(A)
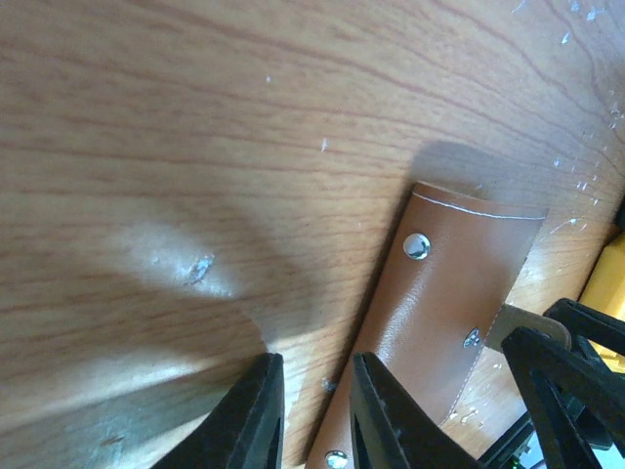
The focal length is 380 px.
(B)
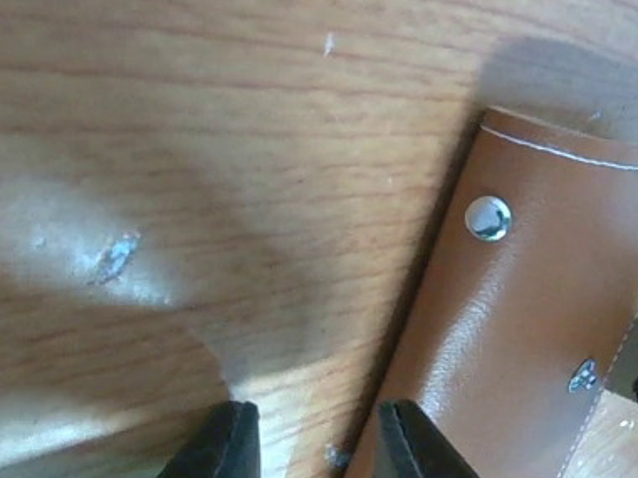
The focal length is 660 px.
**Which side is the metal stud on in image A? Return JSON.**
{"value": "right"}

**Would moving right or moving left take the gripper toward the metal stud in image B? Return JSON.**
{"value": "right"}

